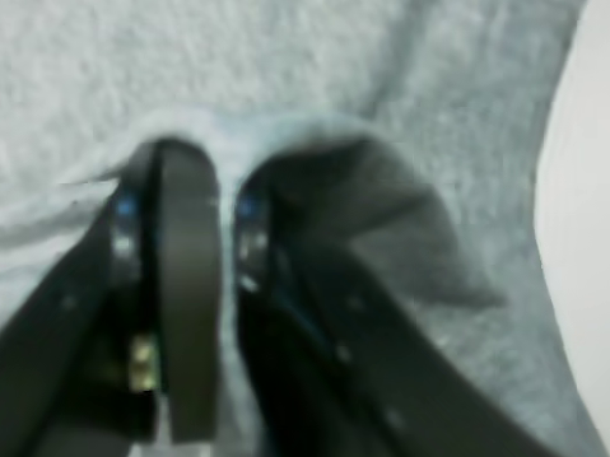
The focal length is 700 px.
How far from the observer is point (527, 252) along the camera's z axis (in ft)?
0.555

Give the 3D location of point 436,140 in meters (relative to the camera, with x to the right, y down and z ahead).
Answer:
(0.031, -0.021, 0.173)

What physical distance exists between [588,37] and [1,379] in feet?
0.532

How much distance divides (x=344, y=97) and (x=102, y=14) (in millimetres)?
69

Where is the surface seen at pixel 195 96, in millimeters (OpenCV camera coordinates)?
(-29, -34, 178)

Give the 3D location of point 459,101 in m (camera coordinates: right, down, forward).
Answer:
(0.037, -0.031, 0.176)

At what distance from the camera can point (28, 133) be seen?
178 mm

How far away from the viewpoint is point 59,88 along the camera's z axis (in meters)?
0.180

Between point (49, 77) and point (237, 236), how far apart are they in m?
0.110

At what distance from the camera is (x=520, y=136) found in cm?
17.5

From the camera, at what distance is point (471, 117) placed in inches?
6.88

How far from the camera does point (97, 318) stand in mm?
81

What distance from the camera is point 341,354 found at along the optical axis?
75mm

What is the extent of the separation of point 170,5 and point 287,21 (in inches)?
1.26

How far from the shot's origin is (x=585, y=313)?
168mm

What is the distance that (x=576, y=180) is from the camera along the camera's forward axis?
17.3 cm
